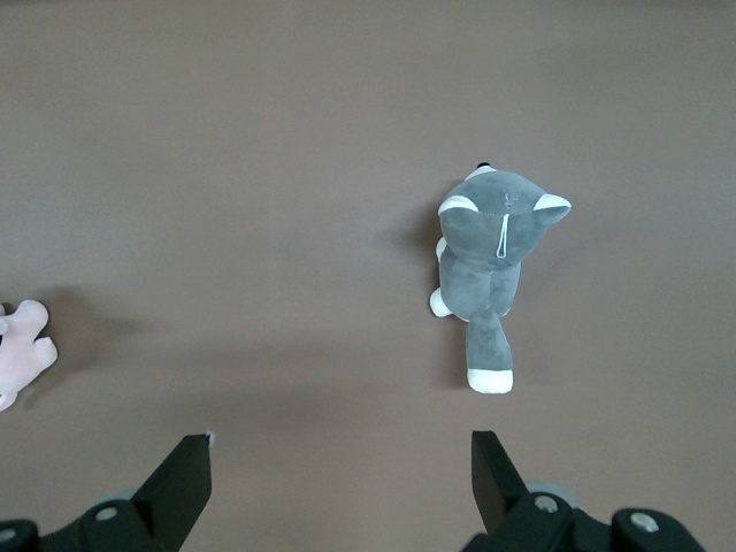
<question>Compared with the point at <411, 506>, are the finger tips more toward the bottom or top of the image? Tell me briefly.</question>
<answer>The finger tips are nearer the top of the image than the point at <411, 506>.</answer>
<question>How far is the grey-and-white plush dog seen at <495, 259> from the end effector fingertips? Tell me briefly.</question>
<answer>About 37.0 centimeters straight-line.</answer>
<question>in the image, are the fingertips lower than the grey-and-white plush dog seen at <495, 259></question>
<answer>Yes.</answer>
